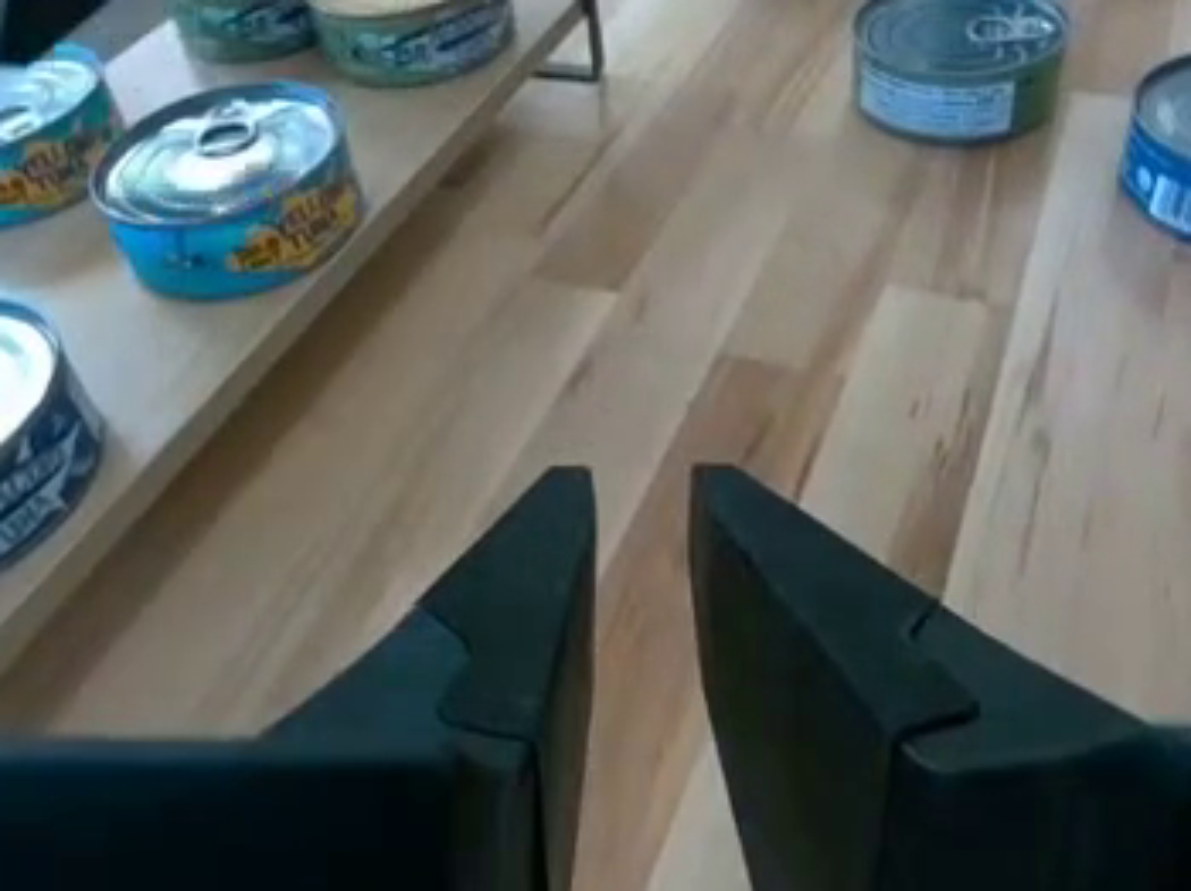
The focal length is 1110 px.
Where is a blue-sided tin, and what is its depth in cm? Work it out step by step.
Location: (222, 188)
Edges: (112, 232), (348, 153)
Size in pixels = sqrt((348 - 112)^2 + (232 - 153)^2) = 249 px
Real size ≈ 7.9 cm
Distance = focal length * real size / size in pixels = 1110 * 7.9 / 249 = 35.2 cm
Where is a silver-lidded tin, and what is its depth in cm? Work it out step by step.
Location: (964, 32)
Edges: (859, 59), (1059, 59)
Size in pixels = 1059 - 859 = 200 px
Real size ≈ 7.6 cm
Distance = focal length * real size / size in pixels = 1110 * 7.6 / 200 = 42.2 cm
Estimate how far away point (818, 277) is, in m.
0.39
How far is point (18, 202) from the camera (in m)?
0.41
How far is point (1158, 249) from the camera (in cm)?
37.8
